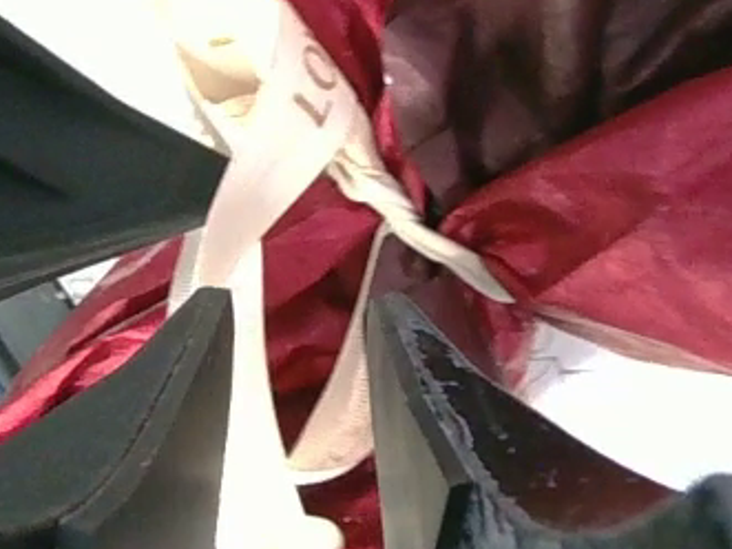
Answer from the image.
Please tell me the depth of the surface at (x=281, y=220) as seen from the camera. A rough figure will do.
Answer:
20 centimetres
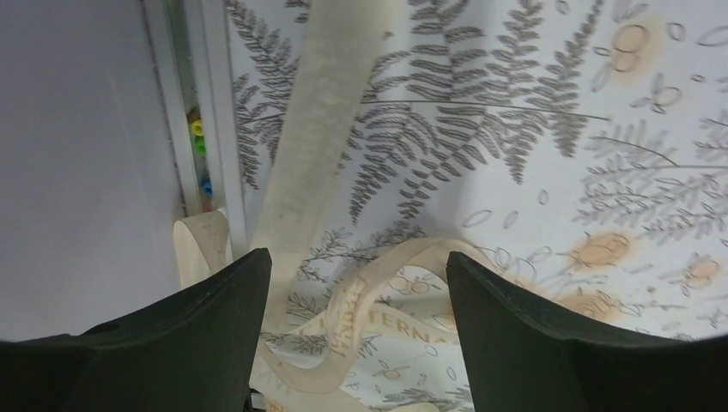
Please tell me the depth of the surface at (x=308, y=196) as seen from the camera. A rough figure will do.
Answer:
16 centimetres
